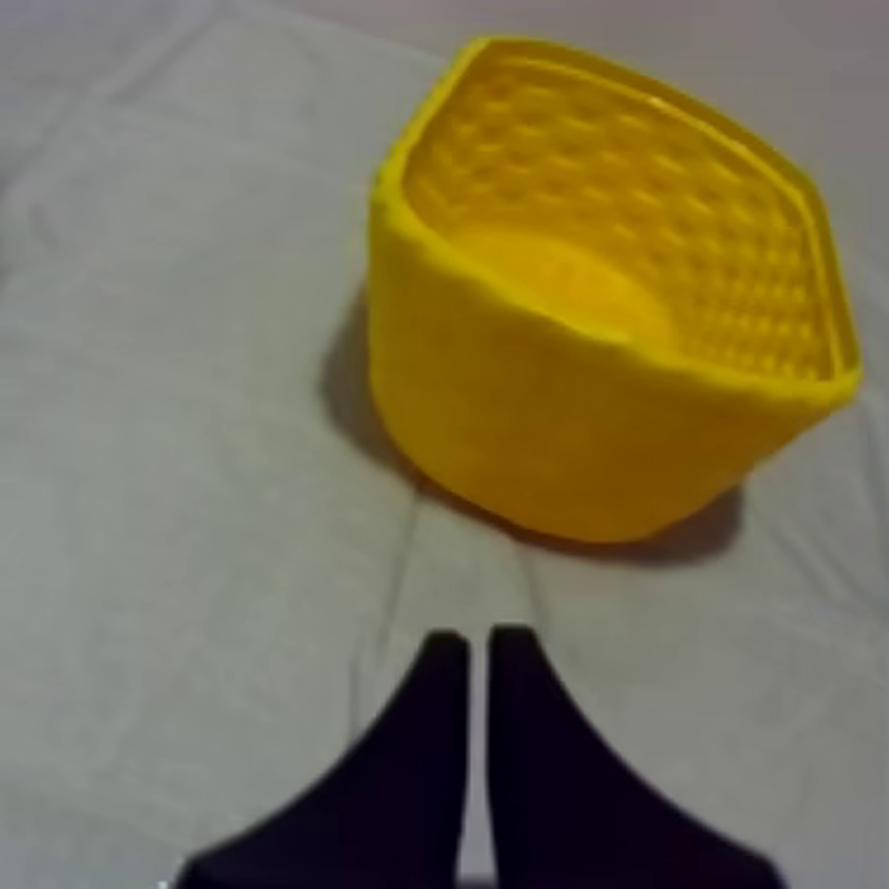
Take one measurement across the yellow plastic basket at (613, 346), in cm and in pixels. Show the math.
Actual span ~ 15.7 cm
Edge pixels: (374, 196), (818, 418)
Span in pixels = sqrt((818 - 374)**2 + (418 - 196)**2) = 496 px
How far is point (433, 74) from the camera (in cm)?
56.8
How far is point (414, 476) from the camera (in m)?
0.34
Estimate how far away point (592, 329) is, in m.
0.26
